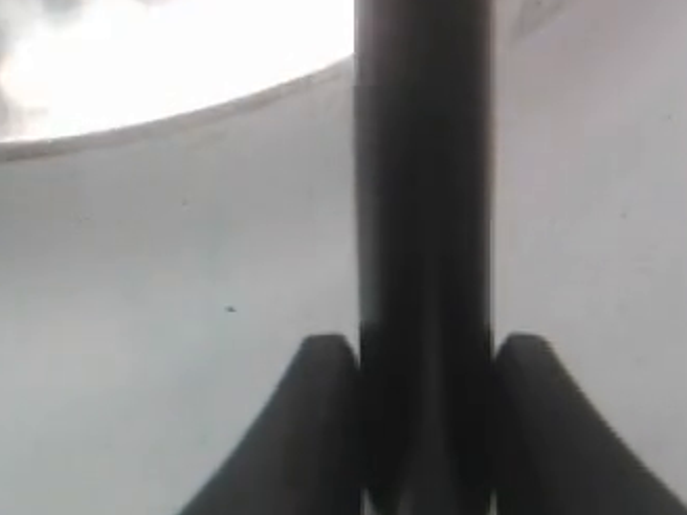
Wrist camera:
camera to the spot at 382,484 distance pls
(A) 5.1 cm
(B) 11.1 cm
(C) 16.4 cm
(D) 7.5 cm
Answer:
(B) 11.1 cm
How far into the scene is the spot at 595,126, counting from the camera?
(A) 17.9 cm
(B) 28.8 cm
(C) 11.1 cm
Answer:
(A) 17.9 cm
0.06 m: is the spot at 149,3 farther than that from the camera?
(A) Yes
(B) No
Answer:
(A) Yes
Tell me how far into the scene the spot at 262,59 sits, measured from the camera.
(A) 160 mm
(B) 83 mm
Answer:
(A) 160 mm
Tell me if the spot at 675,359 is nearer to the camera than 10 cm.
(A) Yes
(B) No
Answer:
(B) No
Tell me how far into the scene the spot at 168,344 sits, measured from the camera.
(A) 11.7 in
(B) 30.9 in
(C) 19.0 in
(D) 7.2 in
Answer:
(D) 7.2 in
